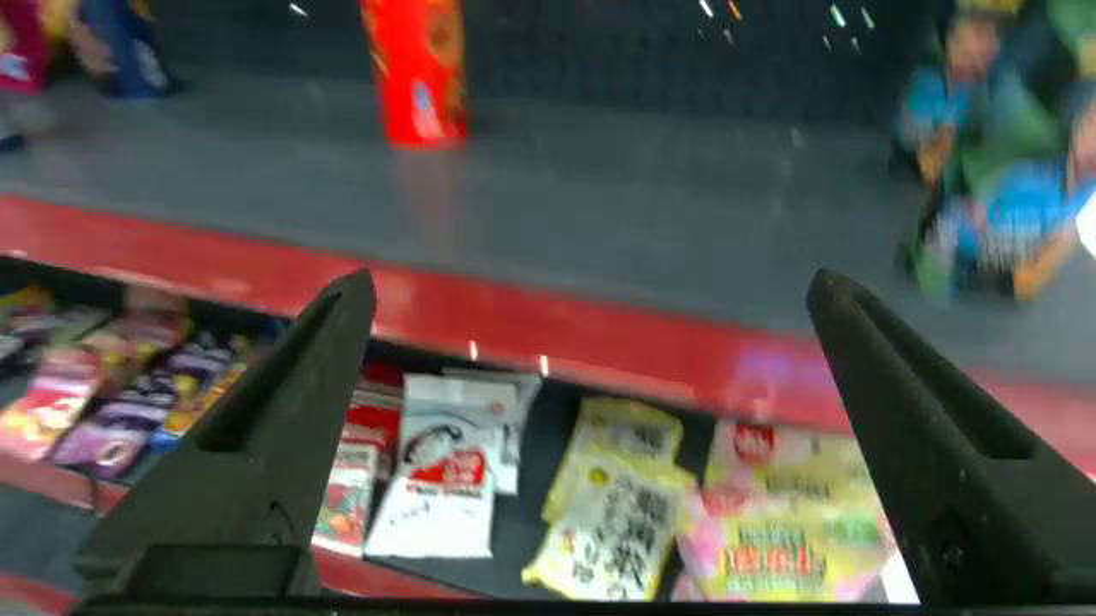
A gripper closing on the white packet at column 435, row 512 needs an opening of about 11.8 cm.
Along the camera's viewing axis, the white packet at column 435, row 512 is 61.0 cm out.
